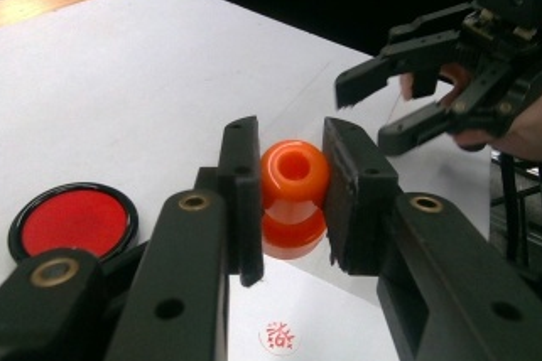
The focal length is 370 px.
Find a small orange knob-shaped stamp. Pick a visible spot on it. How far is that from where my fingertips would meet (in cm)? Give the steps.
Where the fingertips would meet: at (281, 168), depth ≈ 10.8 cm
Small orange knob-shaped stamp: at (292, 162), depth ≈ 10.1 cm
Forward = object depth - fingertip depth = 10.1 - 10.8 = -0.7 cm
Right of the fingertips ≈ 0.3 cm
Down from the fingertips ≈ -0.1 cm
Distance = √(forward² + right² + down²) = √((-0.7)² + 0.3² + (-0.1)²) = 0.8 cm
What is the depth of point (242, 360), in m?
0.188
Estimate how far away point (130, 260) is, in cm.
7.5
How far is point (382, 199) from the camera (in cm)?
8.2
